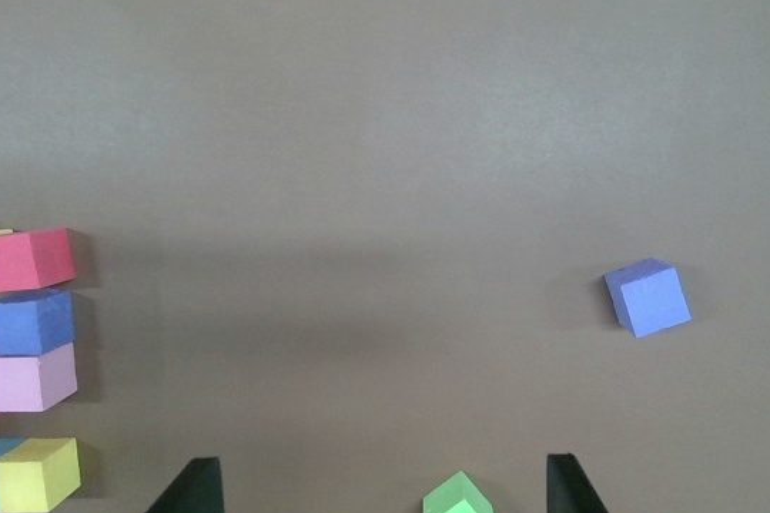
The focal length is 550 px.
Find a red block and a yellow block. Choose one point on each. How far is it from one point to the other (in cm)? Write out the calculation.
Red block: at (30, 260), depth ≈ 57.9 cm
Yellow block: at (37, 473), depth ≈ 62.7 cm
Offset across the image ≈ 24.7 cm
Depth offset = 62.7 - 57.9 = 4.8 cm
Total distance = sqrt(offset across the image^2 + depth offset^2) = sqrt(24.7^2 + 4.8^2) = 25.2 cm
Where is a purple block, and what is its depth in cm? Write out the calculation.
Location: (24, 384)
Opposite edges: (28, 357), (37, 411)
Span in pixels = sqrt((37 - 28)^2 + (411 - 357)^2) = 55 px
Real span ≈ 6.2 cm
Distance from the camera = focal length * real span / span in pixels = 550 * 6.2 / 55 = 62.0 cm
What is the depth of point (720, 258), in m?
0.61
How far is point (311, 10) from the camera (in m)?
0.58
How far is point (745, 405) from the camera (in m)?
0.63
